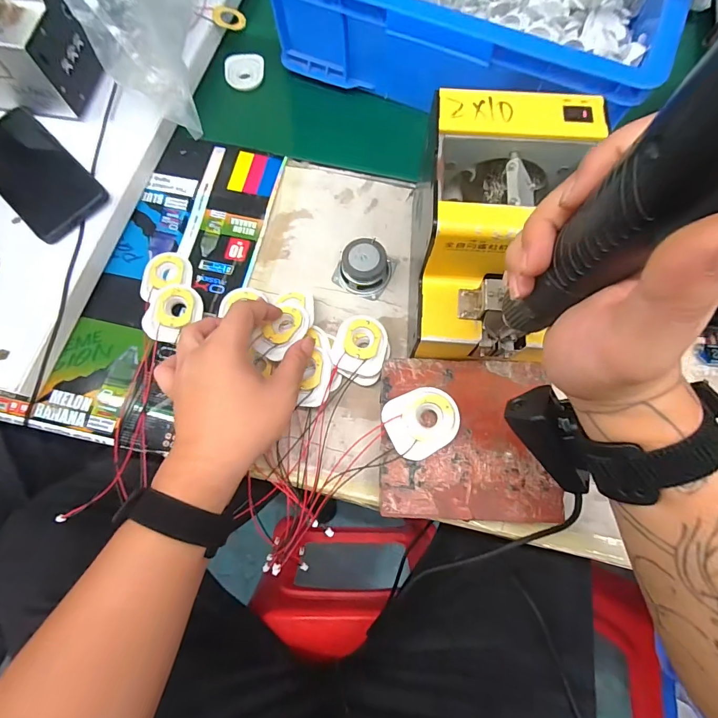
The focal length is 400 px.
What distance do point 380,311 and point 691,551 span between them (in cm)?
29.1

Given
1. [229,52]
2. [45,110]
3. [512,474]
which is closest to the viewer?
[512,474]

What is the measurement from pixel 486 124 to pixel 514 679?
0.455 meters

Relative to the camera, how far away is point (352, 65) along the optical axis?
1.547 ft

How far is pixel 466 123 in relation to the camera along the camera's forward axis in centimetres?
28.9

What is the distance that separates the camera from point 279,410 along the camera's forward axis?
1.000 feet

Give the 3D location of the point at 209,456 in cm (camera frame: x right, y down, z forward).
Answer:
(-10.1, 6.6, 26.8)

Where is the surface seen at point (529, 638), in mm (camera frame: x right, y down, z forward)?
(155, 255, 361)

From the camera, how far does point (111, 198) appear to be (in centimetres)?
40.8

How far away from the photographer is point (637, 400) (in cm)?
18.4

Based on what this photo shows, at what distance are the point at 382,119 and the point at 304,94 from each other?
11.3 cm

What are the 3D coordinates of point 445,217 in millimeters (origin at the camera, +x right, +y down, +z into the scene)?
(58, -96, 267)

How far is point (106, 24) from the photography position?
331 millimetres

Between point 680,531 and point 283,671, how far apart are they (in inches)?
14.88

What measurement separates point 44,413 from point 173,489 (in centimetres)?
20.9

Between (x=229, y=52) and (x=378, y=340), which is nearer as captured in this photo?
(x=378, y=340)

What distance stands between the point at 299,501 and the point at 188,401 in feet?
0.441

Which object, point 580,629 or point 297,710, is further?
point 580,629

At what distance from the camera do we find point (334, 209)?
0.438 meters

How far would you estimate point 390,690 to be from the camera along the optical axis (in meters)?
0.346

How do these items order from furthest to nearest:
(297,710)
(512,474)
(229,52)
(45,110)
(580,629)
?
1. (229,52)
2. (45,110)
3. (580,629)
4. (297,710)
5. (512,474)

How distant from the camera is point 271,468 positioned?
35.2 cm

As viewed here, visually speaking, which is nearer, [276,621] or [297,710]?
[297,710]
